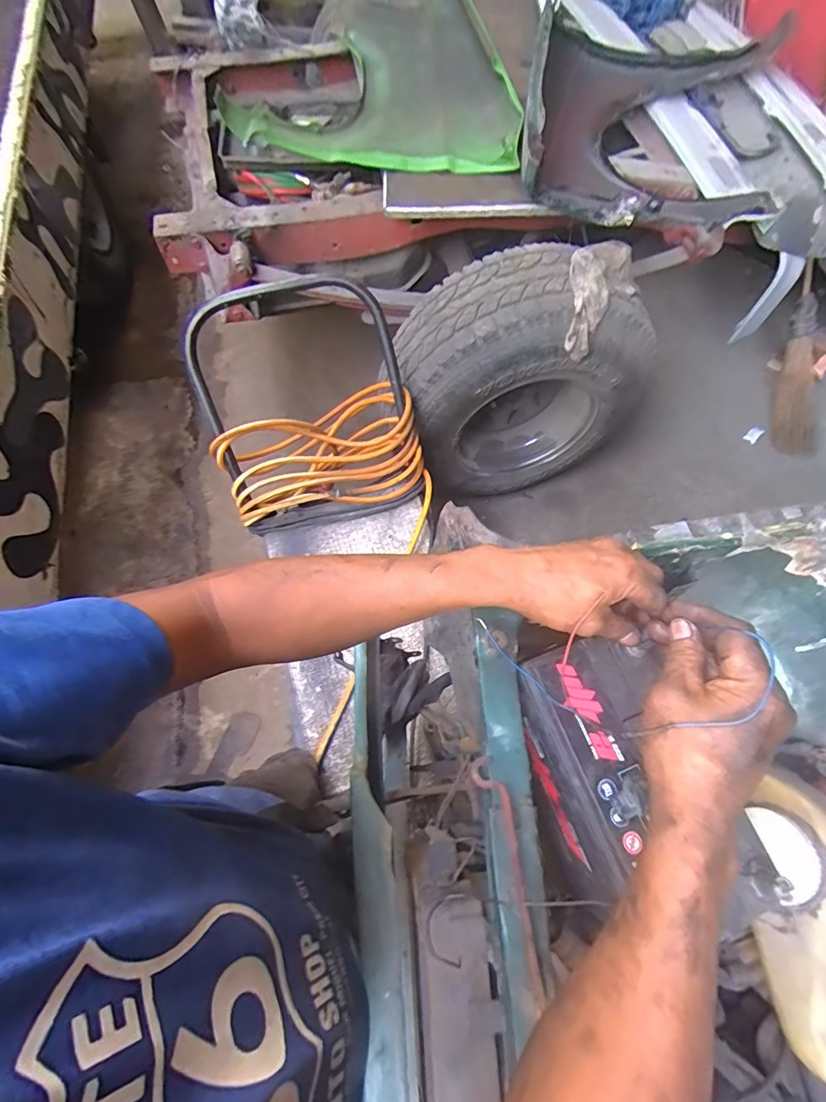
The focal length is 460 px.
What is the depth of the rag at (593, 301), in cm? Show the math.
Edges: (587, 245), (579, 361)
True size: about 25.6 cm
Apparent size = sqrt((587 - 579)^2 + (361 - 245)^2) = 116 px
Distance from the camera = focal length * true size / apparent size = 460 * 25.6 / 116 = 101.5 cm
